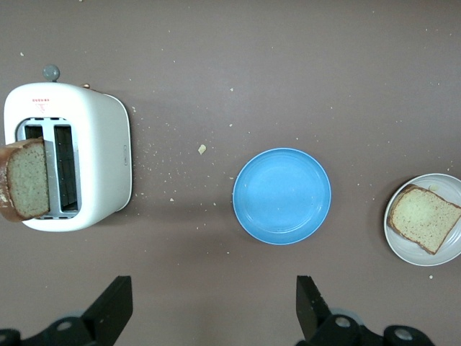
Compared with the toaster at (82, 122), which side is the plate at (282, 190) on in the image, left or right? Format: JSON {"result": "right"}
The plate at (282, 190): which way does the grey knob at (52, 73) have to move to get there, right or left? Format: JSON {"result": "right"}
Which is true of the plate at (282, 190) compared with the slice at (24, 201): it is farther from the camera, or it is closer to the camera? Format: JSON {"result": "farther"}
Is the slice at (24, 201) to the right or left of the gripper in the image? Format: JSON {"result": "left"}
